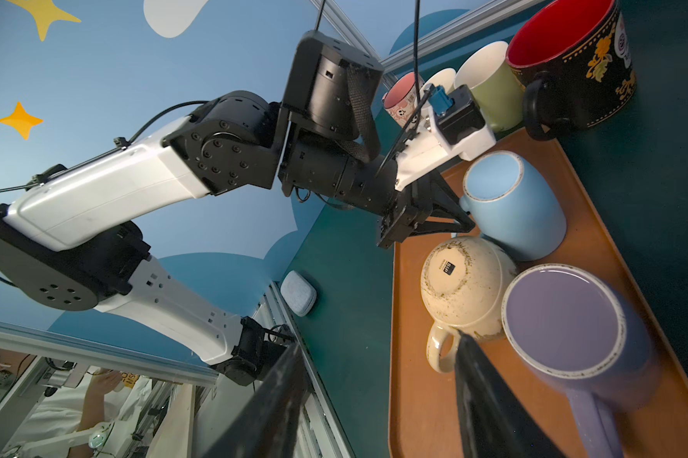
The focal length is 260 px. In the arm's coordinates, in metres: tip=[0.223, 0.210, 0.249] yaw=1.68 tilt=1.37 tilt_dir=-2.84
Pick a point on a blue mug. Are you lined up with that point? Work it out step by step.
Blue mug: pixel (509, 200)
Where the gripper would land if it went straight down: (564, 436)
Gap right in the image ≈ 0.058 m, ignoring height (the point only appears left of the landing spot because of the viewpoint)
Gap up in the image ≈ 0.141 m
Image right, in the arm's axes = (cos(yaw), sin(yaw)) = (cos(1.68), sin(1.68)) = (-0.109, 0.994)
Image up, in the arm's axes = (-sin(yaw), cos(yaw)) = (-0.994, -0.109)
Move = gap right × image right + gap up × image up = 0.058 × (-0.109, 0.994) + 0.141 × (-0.994, -0.109) = (-0.146, 0.042) m
New position = tip + move = (0.223, 0.210) + (-0.146, 0.042) = (0.077, 0.252) m
Length of the move = √((-0.146)² + 0.042²) = 0.152 m
Lined up (within 0.02 m)? 0.152 ≥ 0.02, so no
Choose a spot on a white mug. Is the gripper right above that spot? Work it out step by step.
White mug: pixel (468, 273)
Where the gripper would land if it went straight down: (564, 436)
Gap right in the image ≈ -0.003 m
Gap up in the image ≈ 0.104 m
Image right, in the arm's axes = (cos(yaw), sin(yaw)) = (cos(1.68), sin(1.68)) = (-0.109, 0.994)
Image up, in the arm's axes = (-sin(yaw), cos(yaw)) = (-0.994, -0.109)
Move = gap right × image right + gap up × image up = -0.003 × (-0.109, 0.994) + 0.104 × (-0.994, -0.109) = (-0.103, -0.014) m
New position = tip + move = (0.223, 0.210) + (-0.103, -0.014) = (0.120, 0.196) m
Length of the move = √((-0.103)² + (-0.014)²) = 0.104 m
Lined up (within 0.02 m)? 0.104 ≥ 0.02, so no
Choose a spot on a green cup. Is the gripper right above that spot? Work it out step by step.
Green cup: pixel (489, 57)
Where the gripper would land if it went straight down: (564, 436)
Gap right in the image ≈ 0.129 m, ignoring height (the point only appears left of the landing spot because of the viewpoint)
Gap up in the image ≈ 0.386 m
Image right, in the arm's axes = (cos(yaw), sin(yaw)) = (cos(1.68), sin(1.68)) = (-0.109, 0.994)
Image up, in the arm's axes = (-sin(yaw), cos(yaw)) = (-0.994, -0.109)
Move = gap right × image right + gap up × image up = 0.129 × (-0.109, 0.994) + 0.386 × (-0.994, -0.109) = (-0.398, 0.086) m
New position = tip + move = (0.223, 0.210) + (-0.398, 0.086) = (-0.175, 0.296) m
Length of the move = √((-0.398)² + 0.086²) = 0.407 m
Lined up (within 0.02 m)? 0.407 ≥ 0.02, so no
